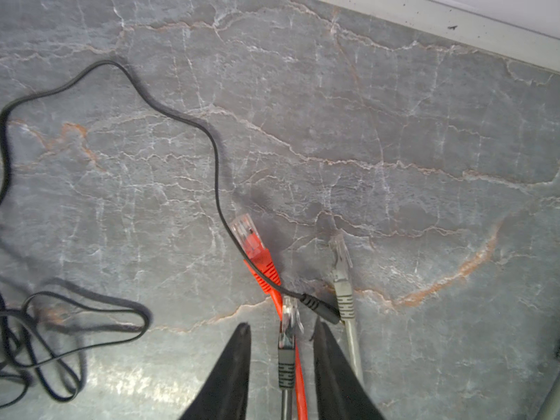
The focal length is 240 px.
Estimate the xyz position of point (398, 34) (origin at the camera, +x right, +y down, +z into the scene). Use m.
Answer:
(0.071, -0.099, 0.138)

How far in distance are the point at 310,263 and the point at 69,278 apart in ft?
0.459

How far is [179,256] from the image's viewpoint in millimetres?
139

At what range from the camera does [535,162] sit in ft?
0.471

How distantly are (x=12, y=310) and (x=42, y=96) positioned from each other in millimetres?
114

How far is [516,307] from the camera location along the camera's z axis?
14.7cm

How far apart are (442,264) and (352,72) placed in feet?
0.399

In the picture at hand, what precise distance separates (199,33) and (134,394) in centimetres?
20.1

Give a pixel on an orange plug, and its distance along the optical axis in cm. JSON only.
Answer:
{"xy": [250, 240], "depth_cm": 13.9}

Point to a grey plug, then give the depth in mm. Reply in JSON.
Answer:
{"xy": [341, 261], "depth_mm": 141}

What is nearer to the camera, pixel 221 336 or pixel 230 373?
pixel 230 373

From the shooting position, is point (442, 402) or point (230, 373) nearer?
point (230, 373)

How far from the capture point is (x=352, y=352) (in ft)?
0.464

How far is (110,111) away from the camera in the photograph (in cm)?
13.4

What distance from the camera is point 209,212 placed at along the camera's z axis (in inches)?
5.46

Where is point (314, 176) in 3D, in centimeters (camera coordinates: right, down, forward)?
(2.0, -1.9, 13.9)

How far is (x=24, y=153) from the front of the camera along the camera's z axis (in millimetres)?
134

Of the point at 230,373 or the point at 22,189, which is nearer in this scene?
the point at 230,373

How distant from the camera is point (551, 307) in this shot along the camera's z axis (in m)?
0.148
